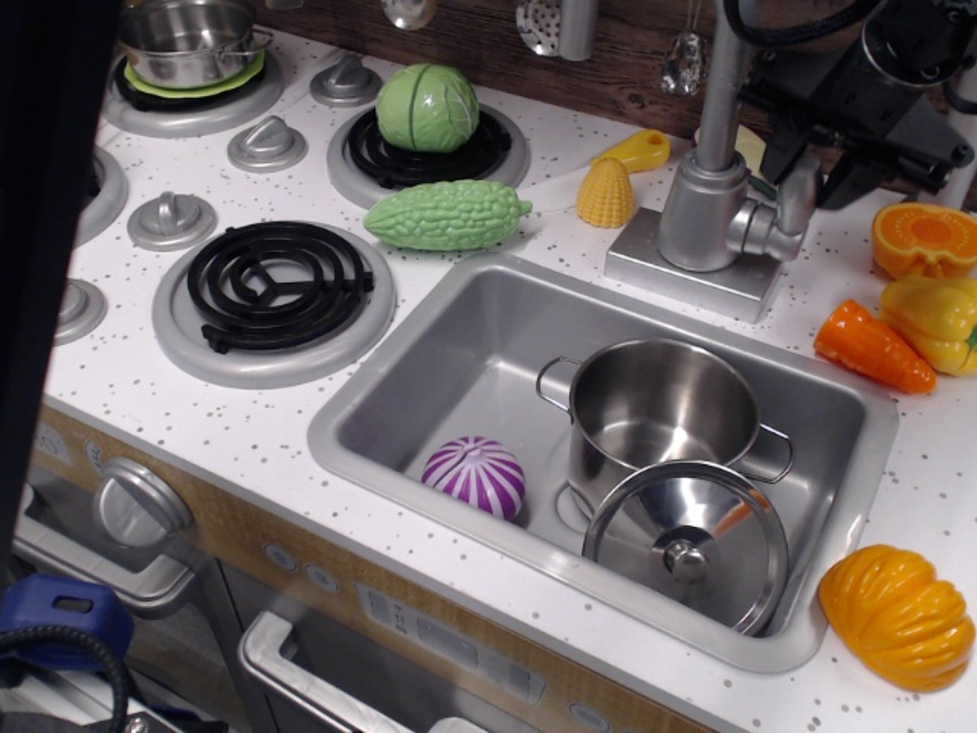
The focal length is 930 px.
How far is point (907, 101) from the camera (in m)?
0.38
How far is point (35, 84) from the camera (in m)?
0.12
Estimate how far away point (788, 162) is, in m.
0.44
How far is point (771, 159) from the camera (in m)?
0.44
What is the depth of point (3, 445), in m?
0.15
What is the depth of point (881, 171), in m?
0.42
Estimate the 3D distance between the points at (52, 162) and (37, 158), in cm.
0.2
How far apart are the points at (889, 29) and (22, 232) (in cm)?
33.5
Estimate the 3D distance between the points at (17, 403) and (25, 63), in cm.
5.6
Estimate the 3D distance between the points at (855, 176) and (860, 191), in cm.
1.1
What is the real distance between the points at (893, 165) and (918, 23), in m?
0.08
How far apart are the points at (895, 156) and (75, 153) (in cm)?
37.7
